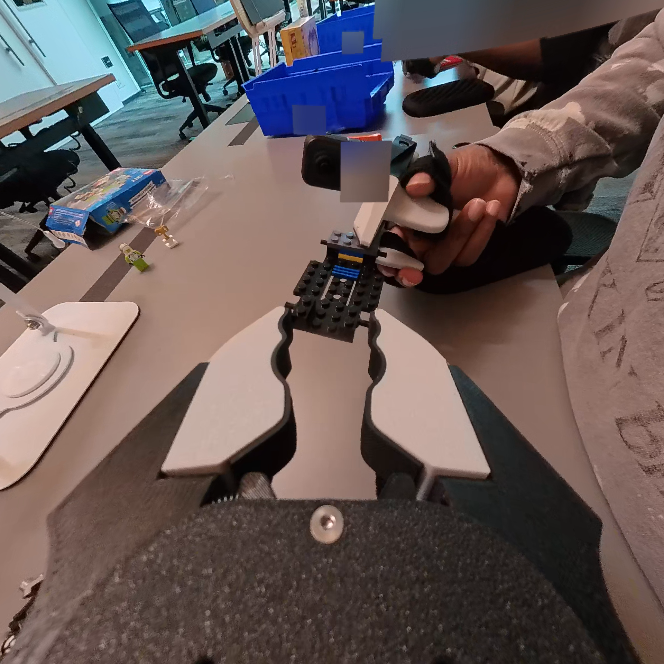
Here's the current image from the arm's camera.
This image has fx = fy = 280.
Is it the case that the black lego chassis at [336, 299] is closer to the camera than the grey table at [229, 230]? Reply YES or NO. YES
Is it the case that the green minifigure at [134, 255] is closer to the camera than pixel [556, 426]? Reply YES or NO. NO
Is it the case that pixel [506, 261] is closer to the camera than pixel [32, 184]? Reply YES or NO. YES
Is it the case that pixel [331, 410] is closer to the camera than pixel [26, 6]? Reply YES or NO. YES
Is it the case that pixel [652, 586] is closer to the camera than pixel [330, 186]? Reply YES or NO. YES
Distance from pixel [32, 184] to the black lego chassis at [336, 299]? Roughly 102 in.
